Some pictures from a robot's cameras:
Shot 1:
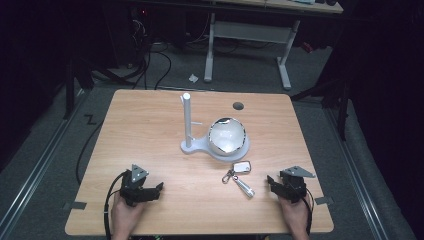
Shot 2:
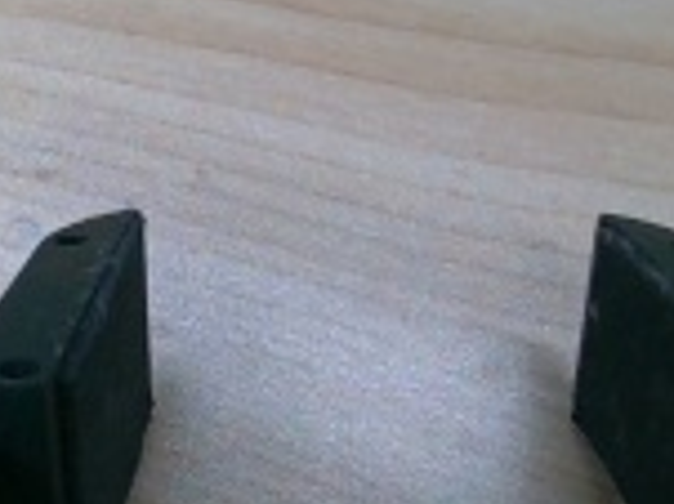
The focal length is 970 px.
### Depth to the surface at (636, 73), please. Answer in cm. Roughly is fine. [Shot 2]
14

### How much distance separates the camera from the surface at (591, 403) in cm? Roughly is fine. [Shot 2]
10

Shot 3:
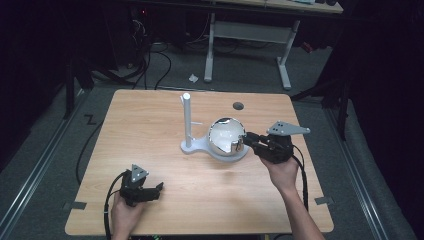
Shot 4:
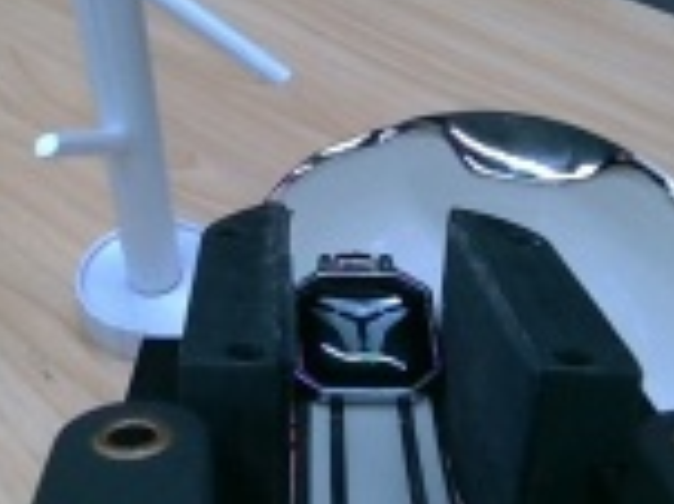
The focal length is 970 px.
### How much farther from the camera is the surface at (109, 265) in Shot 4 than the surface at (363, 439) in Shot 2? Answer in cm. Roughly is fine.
25

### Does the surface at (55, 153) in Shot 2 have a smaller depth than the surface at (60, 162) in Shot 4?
yes

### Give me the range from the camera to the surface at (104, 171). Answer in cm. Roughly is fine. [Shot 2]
12

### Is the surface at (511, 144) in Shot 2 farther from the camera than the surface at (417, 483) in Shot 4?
yes

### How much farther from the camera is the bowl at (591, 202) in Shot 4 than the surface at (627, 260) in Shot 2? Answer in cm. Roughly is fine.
17

